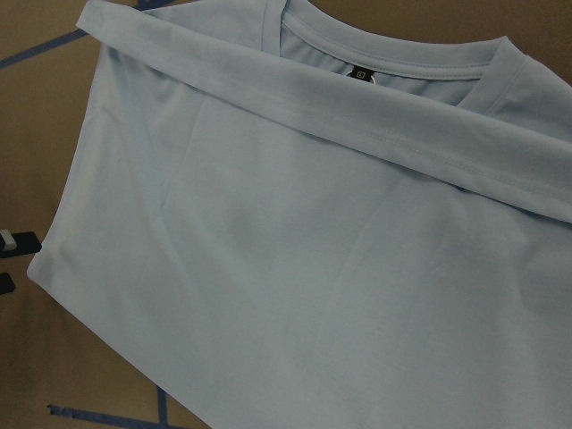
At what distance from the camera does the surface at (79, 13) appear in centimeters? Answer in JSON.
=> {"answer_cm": 42.2}
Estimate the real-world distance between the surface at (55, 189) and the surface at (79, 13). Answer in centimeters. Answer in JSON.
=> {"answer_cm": 18.3}
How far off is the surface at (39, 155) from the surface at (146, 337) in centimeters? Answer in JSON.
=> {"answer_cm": 23.4}
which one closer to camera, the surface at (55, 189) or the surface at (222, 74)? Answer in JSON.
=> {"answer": "surface at (222, 74)"}
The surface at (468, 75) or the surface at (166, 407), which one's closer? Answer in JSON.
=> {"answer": "surface at (468, 75)"}
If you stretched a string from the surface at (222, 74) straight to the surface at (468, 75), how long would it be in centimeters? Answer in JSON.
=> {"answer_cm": 19.0}
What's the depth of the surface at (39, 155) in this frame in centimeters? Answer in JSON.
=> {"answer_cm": 44.8}
